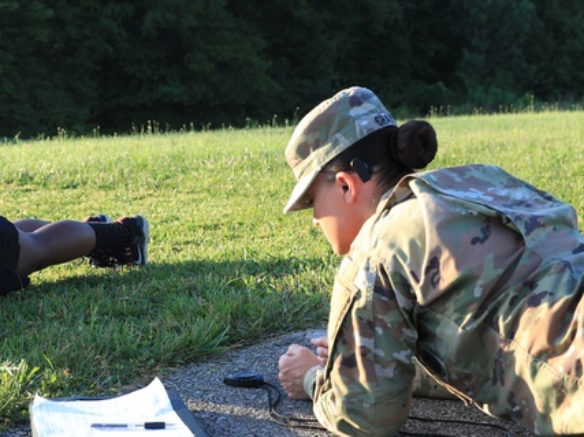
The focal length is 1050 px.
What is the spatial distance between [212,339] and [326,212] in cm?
145

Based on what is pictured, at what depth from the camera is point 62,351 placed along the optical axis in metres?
4.35

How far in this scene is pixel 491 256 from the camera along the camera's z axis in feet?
10.1

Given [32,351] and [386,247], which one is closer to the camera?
[386,247]

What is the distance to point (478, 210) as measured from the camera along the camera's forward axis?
309 centimetres

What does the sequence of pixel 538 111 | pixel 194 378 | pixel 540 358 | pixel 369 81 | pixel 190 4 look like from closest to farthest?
pixel 540 358, pixel 194 378, pixel 538 111, pixel 190 4, pixel 369 81

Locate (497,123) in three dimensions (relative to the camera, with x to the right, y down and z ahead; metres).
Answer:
(3.98, -1.84, 20.97)

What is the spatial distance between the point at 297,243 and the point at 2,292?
233 centimetres

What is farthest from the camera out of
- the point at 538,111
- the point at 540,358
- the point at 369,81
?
the point at 369,81

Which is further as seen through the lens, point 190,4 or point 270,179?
point 190,4

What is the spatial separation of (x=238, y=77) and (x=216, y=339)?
123ft

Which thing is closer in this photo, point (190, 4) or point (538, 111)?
point (538, 111)

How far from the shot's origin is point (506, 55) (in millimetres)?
49520

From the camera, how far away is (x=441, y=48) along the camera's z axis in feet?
167

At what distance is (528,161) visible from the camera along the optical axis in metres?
11.8

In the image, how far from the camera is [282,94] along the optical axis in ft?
143

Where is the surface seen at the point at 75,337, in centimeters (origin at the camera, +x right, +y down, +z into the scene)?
(-96, 53, 457)

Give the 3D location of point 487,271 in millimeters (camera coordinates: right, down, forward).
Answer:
(563, 154, 3081)

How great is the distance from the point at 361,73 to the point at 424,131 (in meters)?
46.4

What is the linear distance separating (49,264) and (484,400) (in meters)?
3.41

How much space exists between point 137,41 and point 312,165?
127 ft

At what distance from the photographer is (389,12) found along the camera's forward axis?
156ft

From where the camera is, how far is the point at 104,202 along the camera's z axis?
9.45 meters
